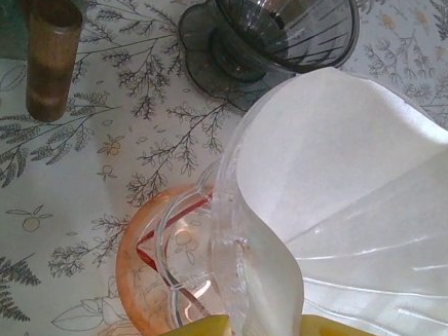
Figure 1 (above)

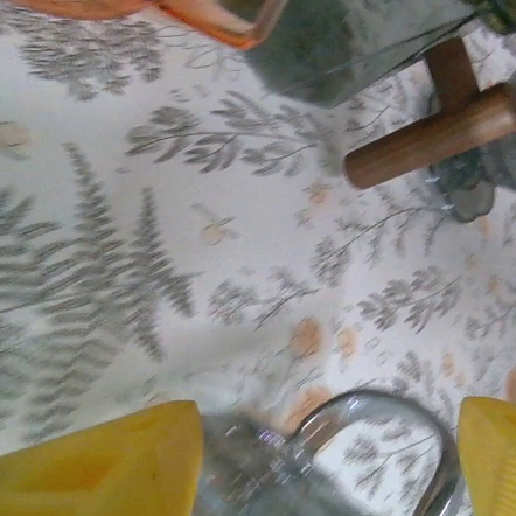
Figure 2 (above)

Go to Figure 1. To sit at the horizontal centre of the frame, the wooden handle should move right.
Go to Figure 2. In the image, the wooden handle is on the right.
